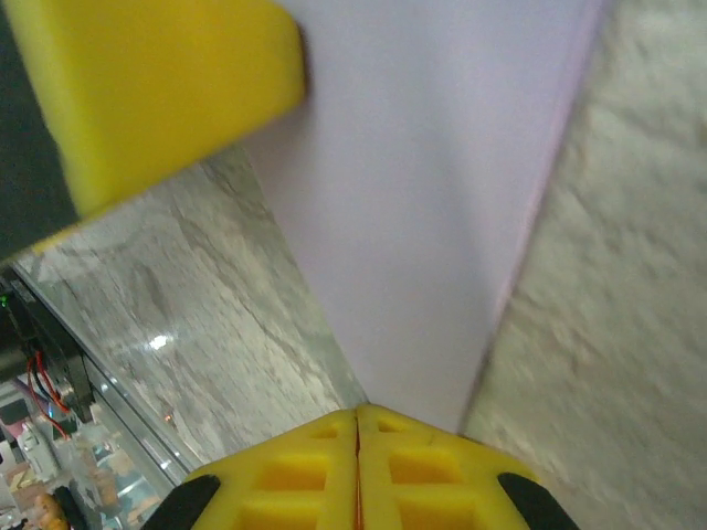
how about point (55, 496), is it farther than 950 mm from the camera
no

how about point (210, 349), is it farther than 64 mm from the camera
yes

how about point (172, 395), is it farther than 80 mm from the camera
yes

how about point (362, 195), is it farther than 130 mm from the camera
no

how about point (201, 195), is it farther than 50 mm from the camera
yes

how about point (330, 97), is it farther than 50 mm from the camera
yes

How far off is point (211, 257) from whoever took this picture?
118 mm

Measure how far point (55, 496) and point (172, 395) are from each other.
632 mm

